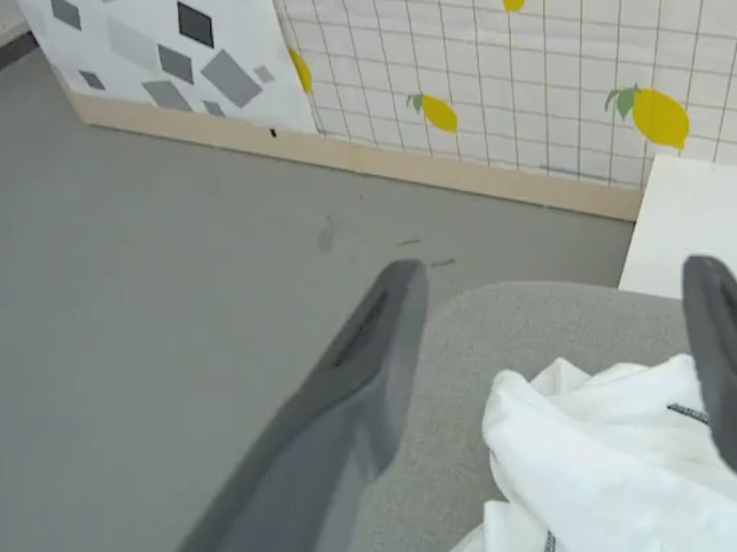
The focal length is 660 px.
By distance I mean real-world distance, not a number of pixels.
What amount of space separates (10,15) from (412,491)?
1.711 m

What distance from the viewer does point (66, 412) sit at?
97.3 centimetres

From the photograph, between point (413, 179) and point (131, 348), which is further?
point (413, 179)

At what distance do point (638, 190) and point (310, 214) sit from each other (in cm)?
54.8

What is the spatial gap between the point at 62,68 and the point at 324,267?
689 mm

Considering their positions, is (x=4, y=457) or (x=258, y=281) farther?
(x=258, y=281)

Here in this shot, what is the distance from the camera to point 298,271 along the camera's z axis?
3.492 ft

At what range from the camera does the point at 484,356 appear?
44.4 cm

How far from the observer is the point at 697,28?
712mm

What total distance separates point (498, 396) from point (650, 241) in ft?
1.732

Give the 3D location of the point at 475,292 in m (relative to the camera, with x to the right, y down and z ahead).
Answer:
(0.081, 0.012, 0.500)

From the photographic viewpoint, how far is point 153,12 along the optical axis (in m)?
1.126

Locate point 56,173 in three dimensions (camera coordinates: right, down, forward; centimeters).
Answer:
(-57.9, -20.1, 139.5)

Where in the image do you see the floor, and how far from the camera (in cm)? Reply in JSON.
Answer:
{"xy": [76, 308], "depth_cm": 111.4}

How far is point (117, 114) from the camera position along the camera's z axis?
138.1 centimetres

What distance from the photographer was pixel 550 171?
980 mm

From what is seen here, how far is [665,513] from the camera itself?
0.860ft
